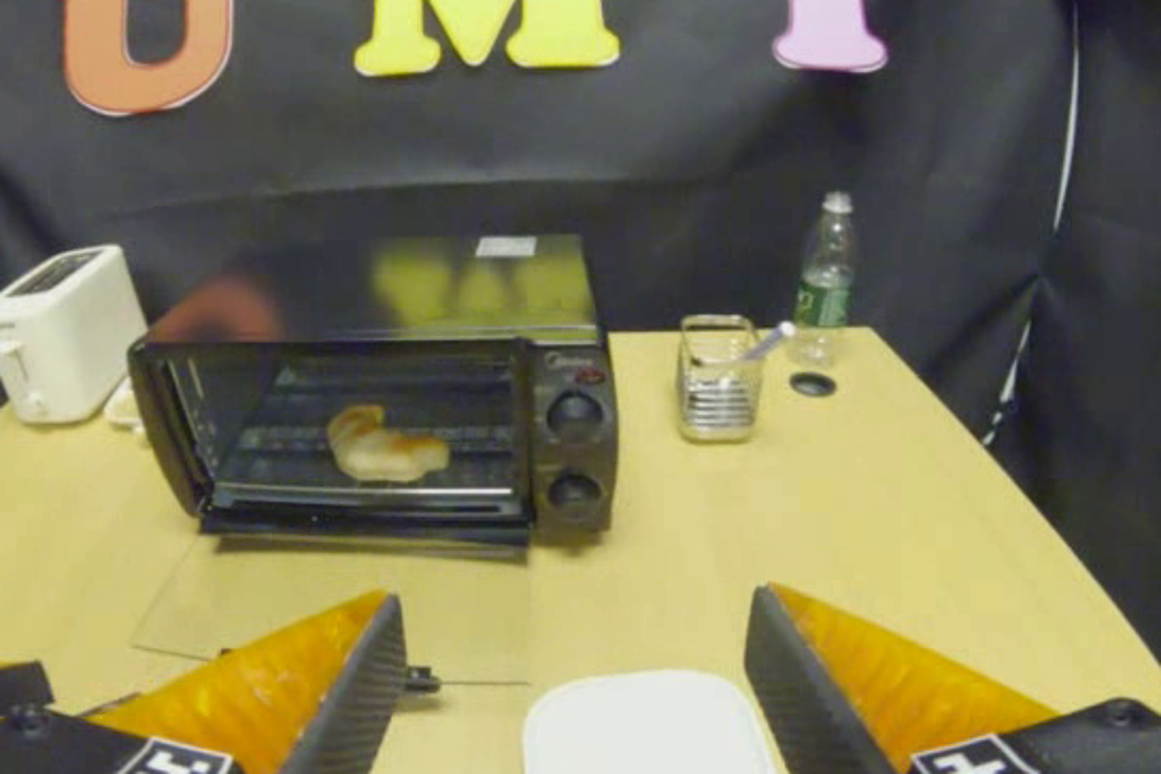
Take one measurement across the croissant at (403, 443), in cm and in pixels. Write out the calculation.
Real size ~ 9.3 cm
Endpoints: (330, 443), (445, 443)
Apparent size = 445 - 330 = 115 px
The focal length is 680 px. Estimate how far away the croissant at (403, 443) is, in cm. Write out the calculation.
Distance from the camera = focal length * real size / apparent size = 680 * 9.3 / 115 = 55.0 cm
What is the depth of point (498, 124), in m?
0.875
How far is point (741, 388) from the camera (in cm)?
63.7
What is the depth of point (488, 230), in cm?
92.8
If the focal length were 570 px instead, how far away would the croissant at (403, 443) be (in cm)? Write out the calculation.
Distance from the camera = focal length * real size / apparent size = 570 * 9.3 / 115 = 46.1 cm
